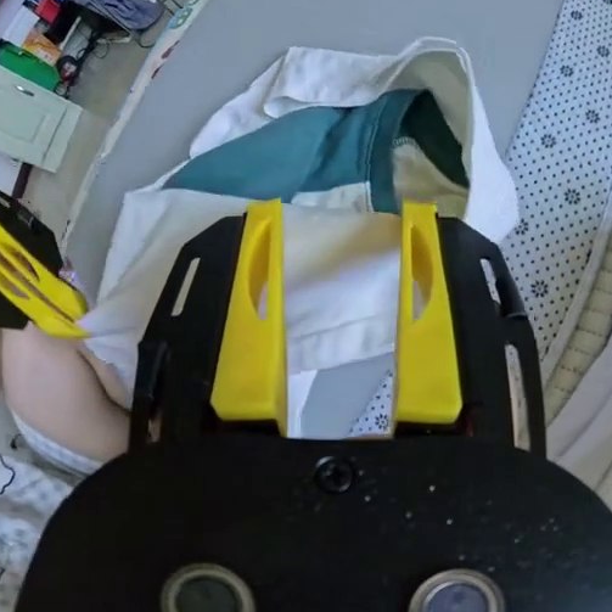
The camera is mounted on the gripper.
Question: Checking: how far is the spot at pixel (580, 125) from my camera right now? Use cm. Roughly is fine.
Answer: 19

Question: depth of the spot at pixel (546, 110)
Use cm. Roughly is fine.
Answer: 20

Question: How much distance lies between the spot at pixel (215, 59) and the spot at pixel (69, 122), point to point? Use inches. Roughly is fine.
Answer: 83

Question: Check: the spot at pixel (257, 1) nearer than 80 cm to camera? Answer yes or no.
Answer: yes

